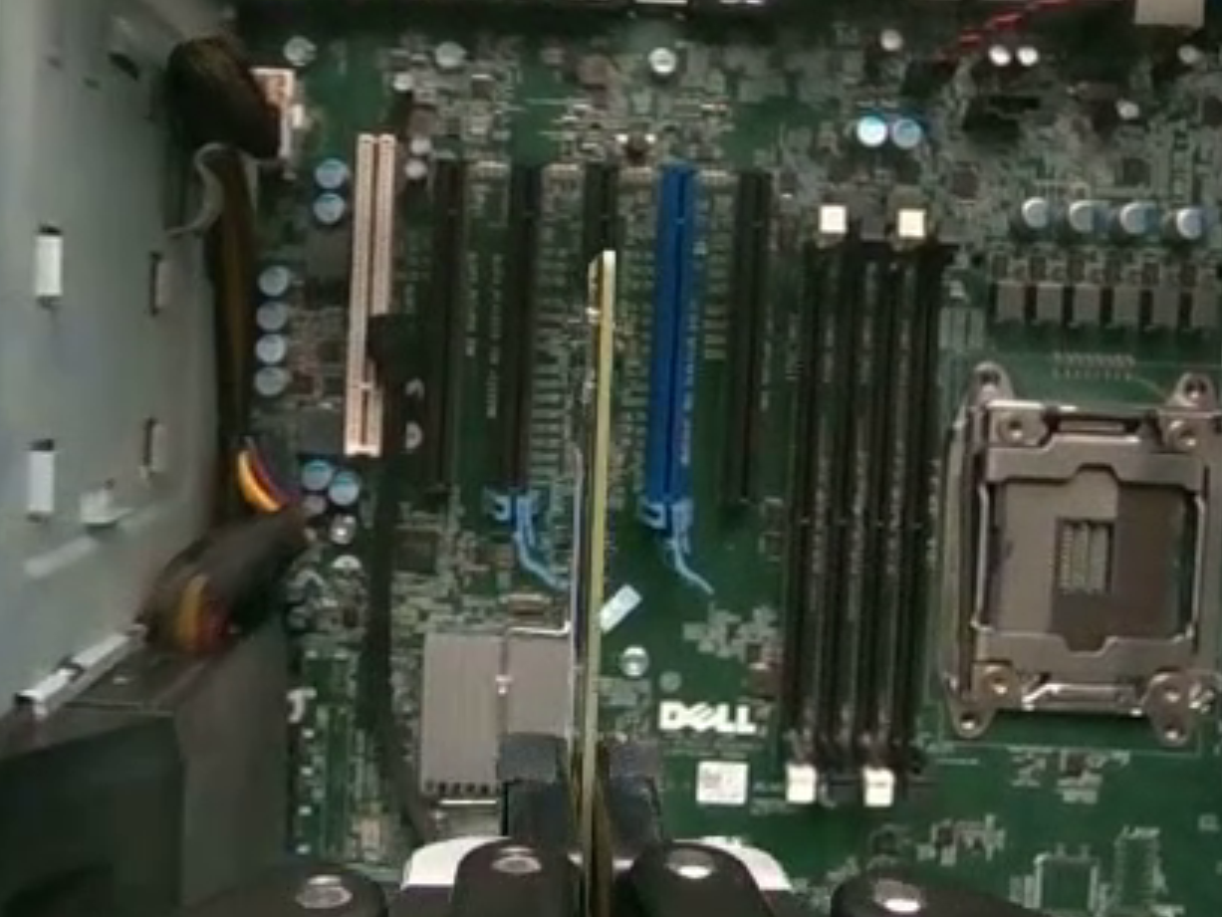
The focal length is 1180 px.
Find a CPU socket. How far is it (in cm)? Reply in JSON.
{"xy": [1083, 536], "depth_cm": 31.9}
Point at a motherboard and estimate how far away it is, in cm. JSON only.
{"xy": [978, 595], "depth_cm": 31.8}
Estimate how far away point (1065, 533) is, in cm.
31.9
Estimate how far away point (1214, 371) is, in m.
0.319
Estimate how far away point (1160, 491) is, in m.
0.317
